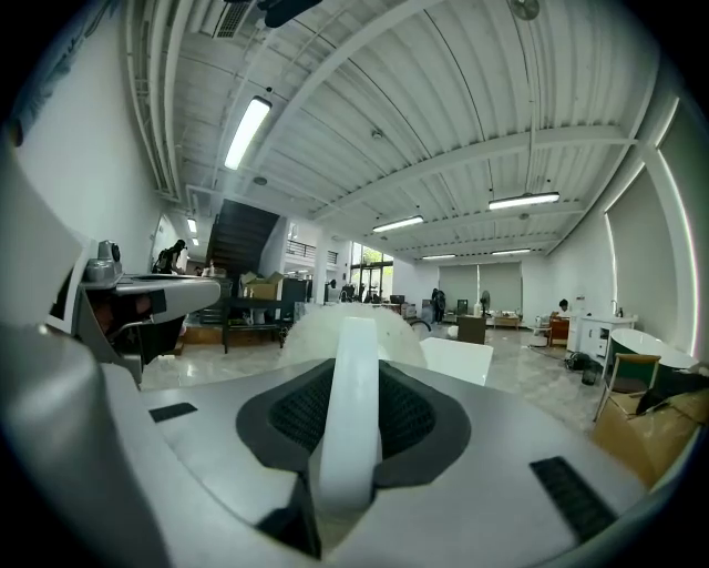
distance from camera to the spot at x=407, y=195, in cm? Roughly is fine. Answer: 288 centimetres or so.
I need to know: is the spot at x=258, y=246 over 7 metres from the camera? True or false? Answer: False
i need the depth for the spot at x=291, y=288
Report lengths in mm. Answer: 3669 millimetres, roughly.
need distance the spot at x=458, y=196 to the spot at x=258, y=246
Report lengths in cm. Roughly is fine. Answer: That's roughly 479 centimetres.
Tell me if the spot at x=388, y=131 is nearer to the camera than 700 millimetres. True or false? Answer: False
